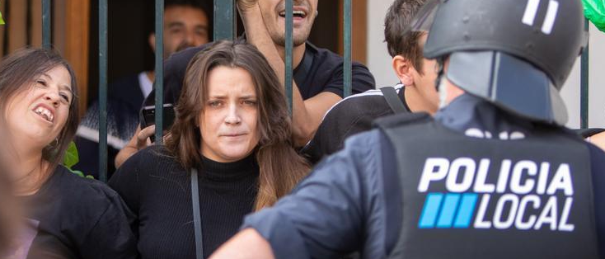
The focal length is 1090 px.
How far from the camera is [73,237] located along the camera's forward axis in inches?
110

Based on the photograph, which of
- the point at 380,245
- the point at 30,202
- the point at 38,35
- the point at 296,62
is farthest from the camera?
the point at 38,35

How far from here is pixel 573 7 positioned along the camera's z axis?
209 centimetres

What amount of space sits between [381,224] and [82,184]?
118 centimetres

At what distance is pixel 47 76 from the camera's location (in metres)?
2.94

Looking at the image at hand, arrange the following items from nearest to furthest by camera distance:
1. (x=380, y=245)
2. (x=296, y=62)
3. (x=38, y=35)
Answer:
(x=380, y=245) < (x=296, y=62) < (x=38, y=35)

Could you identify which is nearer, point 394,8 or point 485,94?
point 485,94

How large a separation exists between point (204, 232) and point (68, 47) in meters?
2.81

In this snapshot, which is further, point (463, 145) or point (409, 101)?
point (409, 101)

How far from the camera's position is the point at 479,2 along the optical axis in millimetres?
2046

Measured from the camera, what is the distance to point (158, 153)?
2952 millimetres

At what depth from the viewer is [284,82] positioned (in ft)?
10.1

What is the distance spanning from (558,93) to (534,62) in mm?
94

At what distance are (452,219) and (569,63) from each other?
416 mm

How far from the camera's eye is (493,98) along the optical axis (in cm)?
197

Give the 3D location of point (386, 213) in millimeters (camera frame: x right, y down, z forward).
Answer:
(146, 147, 1925)

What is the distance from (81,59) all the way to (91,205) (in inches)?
105

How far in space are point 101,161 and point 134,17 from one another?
17.9 ft

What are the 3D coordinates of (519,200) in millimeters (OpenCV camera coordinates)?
(383, 124, 1955)

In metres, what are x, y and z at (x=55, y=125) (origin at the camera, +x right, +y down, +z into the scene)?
(-0.66, -0.01, 2.90)

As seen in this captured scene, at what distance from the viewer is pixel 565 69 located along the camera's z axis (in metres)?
2.11

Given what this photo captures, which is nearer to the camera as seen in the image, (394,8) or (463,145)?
(463,145)

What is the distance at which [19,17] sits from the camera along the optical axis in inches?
216
